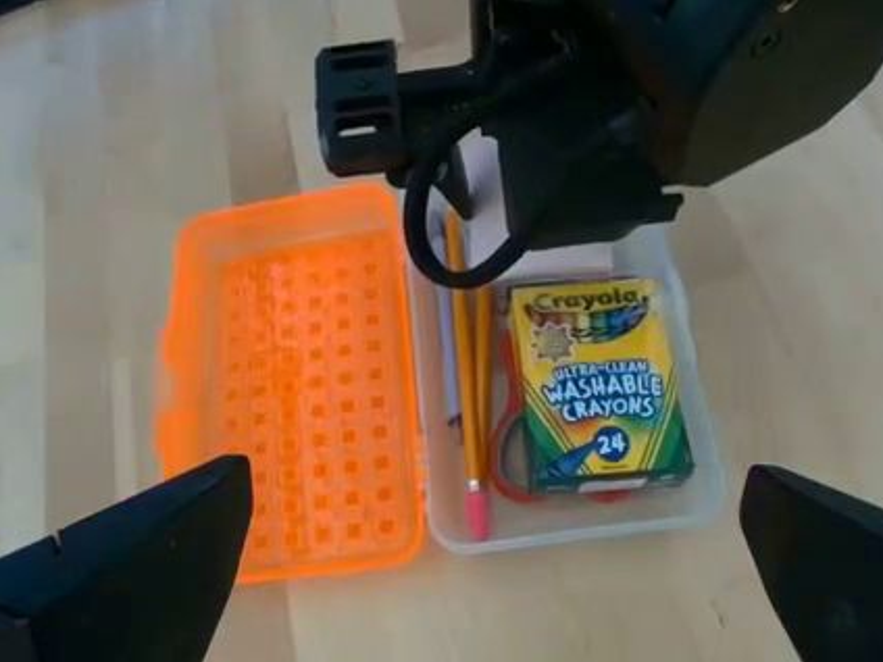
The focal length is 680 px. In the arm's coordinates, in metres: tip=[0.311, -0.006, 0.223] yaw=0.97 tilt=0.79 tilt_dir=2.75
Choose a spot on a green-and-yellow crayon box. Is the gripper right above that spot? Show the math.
Green-and-yellow crayon box: pixel (600, 388)
Going straight down, the gripper lands at: (562, 615)
Gap right in the image: about 0.027 m
Gap up in the image: about 0.094 m
Image right, in the arm's axes = (cos(yaw), sin(yaw)) = (cos(0.97), sin(0.97)) = (0.565, 0.825)
Image up, in the arm's axes = (-sin(yaw), cos(yaw)) = (-0.825, 0.565)
Move = gap right * image right + gap up * image up = 0.027 * (0.565, 0.825) + 0.094 * (-0.825, 0.565) = (-0.062, 0.075) m
Target = tip + move = (0.311, -0.006) + (-0.062, 0.075) = (0.249, 0.069) m
Length of the move = sqrt((-0.062)^2 + 0.075^2) = 0.097 m
Lined up (within 0.02 m)? 0.097 >= 0.02, so no
